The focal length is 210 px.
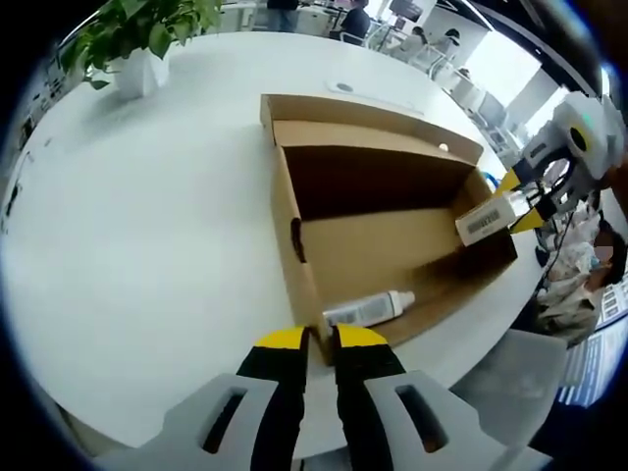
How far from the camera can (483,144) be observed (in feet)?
1.832

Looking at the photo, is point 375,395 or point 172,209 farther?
point 172,209

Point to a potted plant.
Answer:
(137, 50)

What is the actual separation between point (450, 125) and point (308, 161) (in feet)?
2.020

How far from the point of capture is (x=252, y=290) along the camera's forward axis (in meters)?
0.182

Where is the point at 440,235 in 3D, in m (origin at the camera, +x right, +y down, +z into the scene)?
(0.176, 0.002, 0.272)

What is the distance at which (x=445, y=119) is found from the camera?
1.680 feet

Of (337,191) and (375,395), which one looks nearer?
(375,395)

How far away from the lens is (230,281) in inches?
7.05

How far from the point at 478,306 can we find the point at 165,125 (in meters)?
0.584

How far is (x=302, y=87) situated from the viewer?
1.137ft

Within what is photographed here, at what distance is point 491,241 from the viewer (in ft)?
0.739

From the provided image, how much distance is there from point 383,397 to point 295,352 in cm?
4.3

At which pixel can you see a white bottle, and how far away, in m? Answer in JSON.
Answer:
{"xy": [369, 308], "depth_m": 0.173}

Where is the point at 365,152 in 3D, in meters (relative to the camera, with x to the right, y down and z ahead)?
(0.040, -0.073, 0.174)

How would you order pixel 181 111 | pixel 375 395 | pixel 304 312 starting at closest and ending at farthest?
pixel 375 395 → pixel 304 312 → pixel 181 111

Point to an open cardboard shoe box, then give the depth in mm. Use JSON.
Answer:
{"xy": [378, 182], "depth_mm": 216}

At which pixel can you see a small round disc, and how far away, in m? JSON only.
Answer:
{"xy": [341, 86], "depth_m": 0.389}

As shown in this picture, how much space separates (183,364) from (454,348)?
32.4cm

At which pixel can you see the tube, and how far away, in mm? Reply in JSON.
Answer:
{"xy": [488, 222], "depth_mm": 137}

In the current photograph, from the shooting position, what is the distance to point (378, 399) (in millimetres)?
45

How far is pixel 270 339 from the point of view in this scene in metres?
0.086
